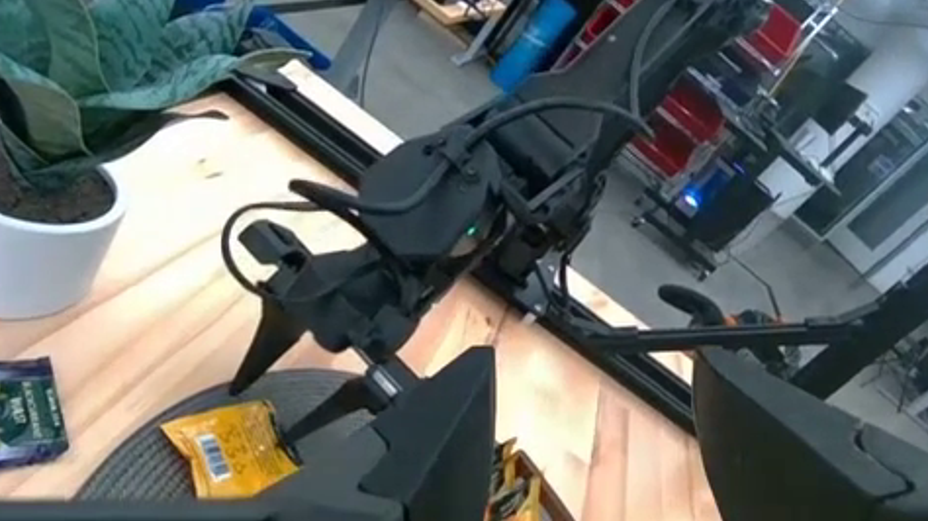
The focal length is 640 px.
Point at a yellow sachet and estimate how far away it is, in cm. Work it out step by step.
Location: (224, 437)
Edges: (190, 467), (275, 432)
Apparent span = √((275 − 190)² + (467 − 432)²) = 92 px
Physical span ≈ 5.8 cm
Depth = focal length × physical span ÷ apparent span = 640 × 5.8 ÷ 92 = 40.3 cm
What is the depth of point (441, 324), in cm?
62.5
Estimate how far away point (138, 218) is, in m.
0.480
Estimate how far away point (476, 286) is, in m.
0.716
